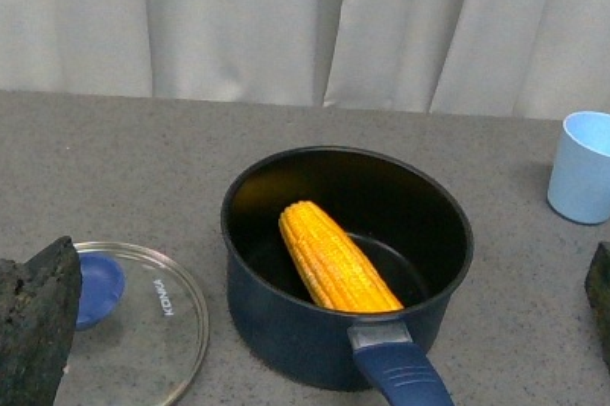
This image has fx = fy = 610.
how far do the fingers have to go forward to get to the pot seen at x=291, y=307
Report lengths in cm. -> 18.0 centimeters
